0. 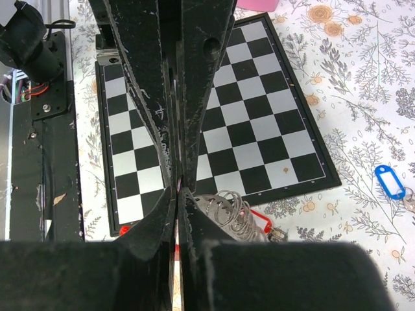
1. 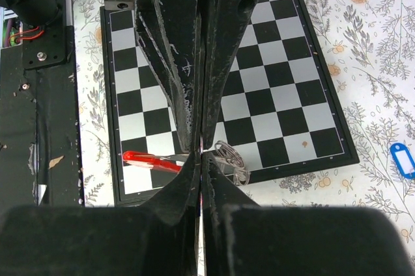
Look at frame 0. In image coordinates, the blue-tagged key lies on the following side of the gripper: right.
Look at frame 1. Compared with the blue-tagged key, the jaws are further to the left in the image.
